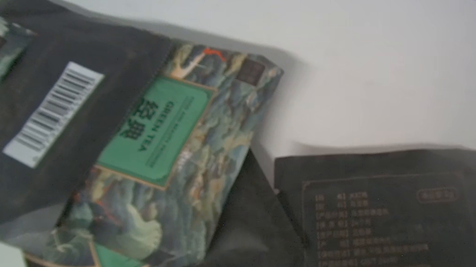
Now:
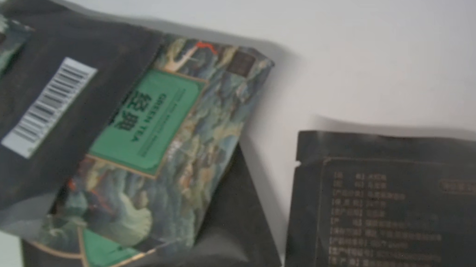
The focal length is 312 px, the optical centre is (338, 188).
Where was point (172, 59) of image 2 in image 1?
[179, 65]
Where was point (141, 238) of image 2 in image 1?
[151, 251]
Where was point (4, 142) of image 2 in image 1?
[6, 151]
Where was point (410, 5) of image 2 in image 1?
[418, 15]
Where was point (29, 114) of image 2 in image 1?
[32, 121]
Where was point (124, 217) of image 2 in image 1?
[132, 229]
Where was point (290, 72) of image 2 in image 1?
[298, 81]
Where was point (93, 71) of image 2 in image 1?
[100, 77]
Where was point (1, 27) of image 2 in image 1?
[1, 30]
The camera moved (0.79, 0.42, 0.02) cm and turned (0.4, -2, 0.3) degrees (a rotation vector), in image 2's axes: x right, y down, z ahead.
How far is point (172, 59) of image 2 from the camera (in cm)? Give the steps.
In image 1: (179, 65)
Lens distortion: small, but non-square pixels can throw off triangulation
Depth: about 11.6 cm
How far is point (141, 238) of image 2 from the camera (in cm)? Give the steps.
In image 1: (151, 251)
Lens distortion: small
Corrected for the turn = (151, 251) rotated by (-0.4, 2, -0.3) degrees = (166, 253)
Shift in x = 166 - 141 = 25 px
Pixels from centre = 166 - 338 = -172 px
Depth = (focal length * move right - pixels from centre * move ahead) / shift = (312 * 0.79 - (-172) * 0.02) / 25 = (246.48 - (-3.44)) / 25 = 249.92 / 25 = 10.0 cm
